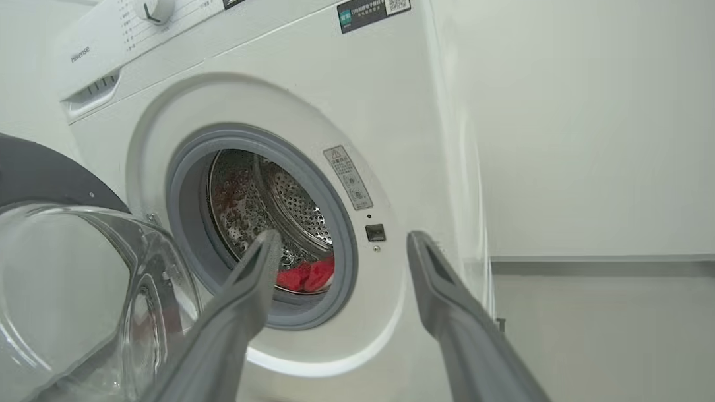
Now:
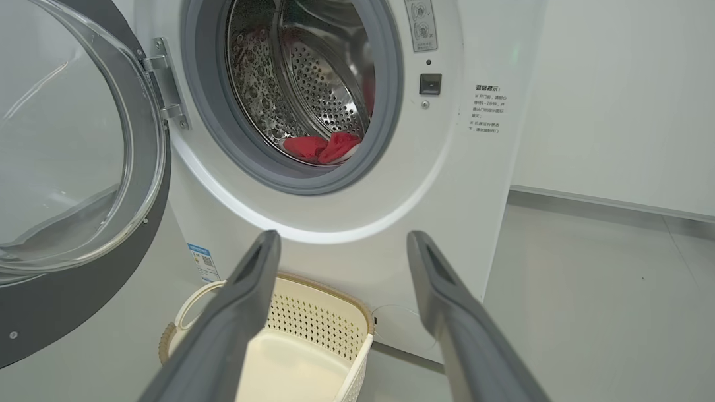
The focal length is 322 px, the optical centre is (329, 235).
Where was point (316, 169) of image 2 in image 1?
[304, 297]
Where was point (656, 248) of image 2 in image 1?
[681, 297]
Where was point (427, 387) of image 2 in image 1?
out of view
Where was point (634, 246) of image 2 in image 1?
[657, 299]
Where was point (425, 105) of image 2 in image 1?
[376, 249]
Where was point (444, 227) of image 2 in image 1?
[426, 351]
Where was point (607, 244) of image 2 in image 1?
[627, 302]
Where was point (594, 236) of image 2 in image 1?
[612, 295]
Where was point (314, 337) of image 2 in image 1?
out of view
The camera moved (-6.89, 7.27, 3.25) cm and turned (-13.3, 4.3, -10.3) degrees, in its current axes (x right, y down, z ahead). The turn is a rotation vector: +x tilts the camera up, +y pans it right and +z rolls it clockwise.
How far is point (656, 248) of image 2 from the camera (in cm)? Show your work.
In image 1: (681, 297)
Lens distortion: too large to triangulate
Estimated depth ≈ 73.6 cm
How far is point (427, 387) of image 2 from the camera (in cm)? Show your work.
In image 1: out of view, so can't triangulate
Estimated depth ≈ 51.4 cm
